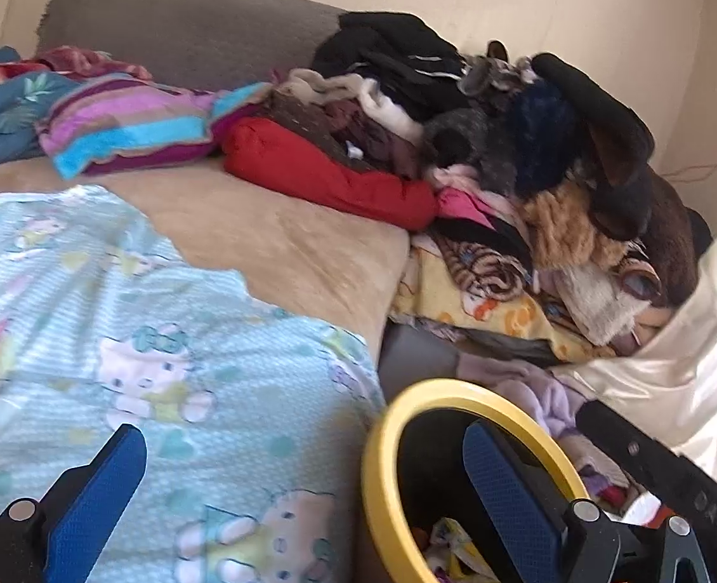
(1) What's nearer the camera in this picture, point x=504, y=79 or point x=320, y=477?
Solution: point x=320, y=477
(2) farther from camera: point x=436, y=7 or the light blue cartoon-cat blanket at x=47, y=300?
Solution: point x=436, y=7
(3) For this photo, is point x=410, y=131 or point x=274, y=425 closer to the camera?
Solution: point x=274, y=425
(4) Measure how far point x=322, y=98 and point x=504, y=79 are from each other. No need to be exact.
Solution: around 20 in
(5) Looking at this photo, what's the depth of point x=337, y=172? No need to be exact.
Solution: around 33 in
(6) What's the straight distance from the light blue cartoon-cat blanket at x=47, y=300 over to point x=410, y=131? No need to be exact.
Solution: around 36 in
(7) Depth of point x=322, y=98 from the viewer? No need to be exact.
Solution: around 36 in
